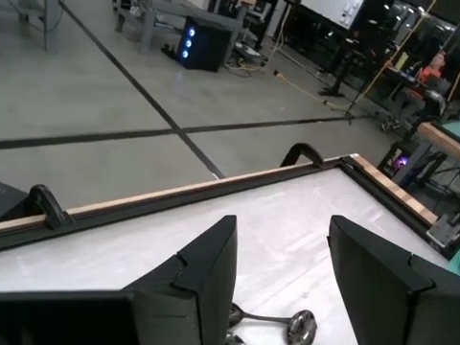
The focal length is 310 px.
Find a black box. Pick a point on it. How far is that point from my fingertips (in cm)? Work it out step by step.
Where the fingertips would meet: at (284, 229), depth ≈ 11.0 cm
Black box: at (206, 36), depth ≈ 333.1 cm
Ahead = object depth - fingertip depth = 333.1 - 11.0 = 322.1 cm
Right of the fingertips ≈ -53.5 cm
Down from the fingertips ≈ -151.1 cm
Straight-line distance = √(ahead² + right² + down²) = √(322.1² + (-53.5)² + (-151.1)²) = 359.8 cm
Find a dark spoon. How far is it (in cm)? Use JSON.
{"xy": [302, 324], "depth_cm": 40.4}
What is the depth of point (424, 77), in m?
3.70
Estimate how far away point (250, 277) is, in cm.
45.6
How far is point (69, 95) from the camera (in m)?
2.16
